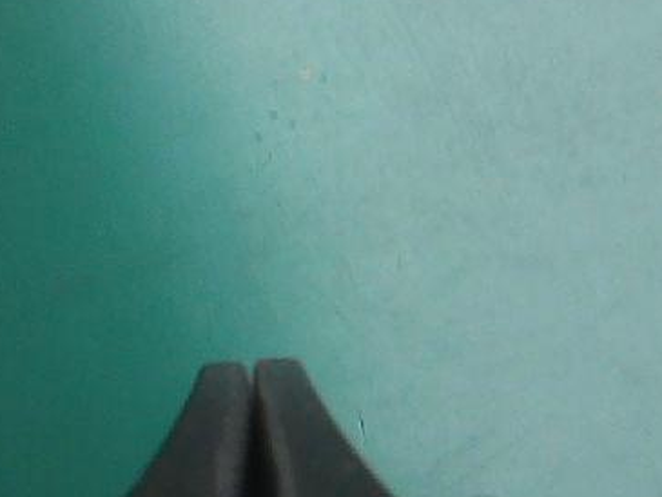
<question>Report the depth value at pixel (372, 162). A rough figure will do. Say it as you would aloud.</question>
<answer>thirty-eight centimetres</answer>
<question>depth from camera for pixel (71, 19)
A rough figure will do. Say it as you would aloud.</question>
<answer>forty-two centimetres</answer>
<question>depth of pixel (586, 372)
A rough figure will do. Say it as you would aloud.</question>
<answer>thirty-five centimetres</answer>
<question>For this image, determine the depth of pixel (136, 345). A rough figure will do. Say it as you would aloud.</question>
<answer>thirty-six centimetres</answer>
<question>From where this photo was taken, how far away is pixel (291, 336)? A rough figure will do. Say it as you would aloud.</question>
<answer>thirty-six centimetres</answer>
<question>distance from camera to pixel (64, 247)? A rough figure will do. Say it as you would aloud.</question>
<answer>thirty-eight centimetres</answer>
